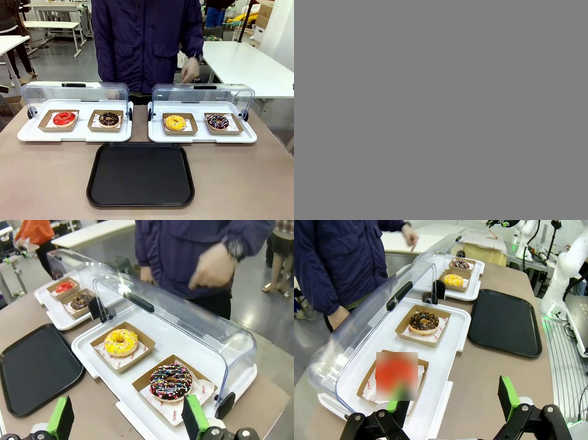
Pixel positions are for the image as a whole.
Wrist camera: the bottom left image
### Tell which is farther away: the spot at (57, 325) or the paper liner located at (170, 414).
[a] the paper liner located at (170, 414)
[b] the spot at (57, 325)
[b] the spot at (57, 325)

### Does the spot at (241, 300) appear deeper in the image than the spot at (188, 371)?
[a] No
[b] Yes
[b] Yes

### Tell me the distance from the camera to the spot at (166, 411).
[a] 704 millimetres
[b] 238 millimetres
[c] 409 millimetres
[c] 409 millimetres

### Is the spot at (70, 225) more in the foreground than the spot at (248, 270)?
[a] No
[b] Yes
[a] No

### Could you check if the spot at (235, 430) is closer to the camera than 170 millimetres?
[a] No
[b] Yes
[a] No

